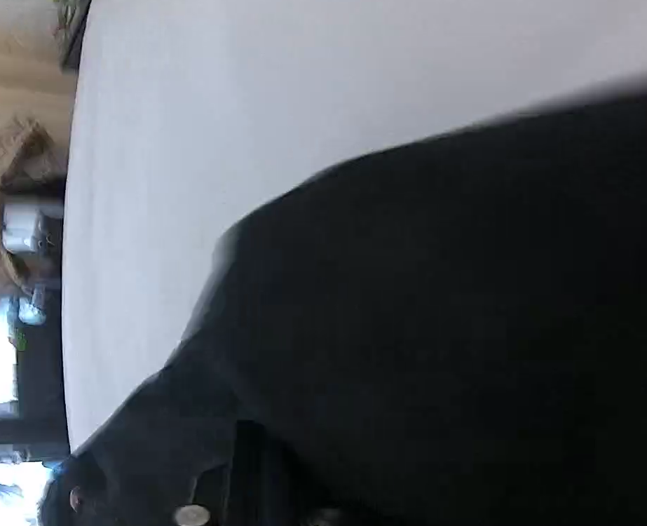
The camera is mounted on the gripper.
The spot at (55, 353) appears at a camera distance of 123.4 cm.
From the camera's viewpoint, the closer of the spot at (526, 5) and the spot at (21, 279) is the spot at (526, 5).
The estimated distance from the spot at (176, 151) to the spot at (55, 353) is 135.3 cm.
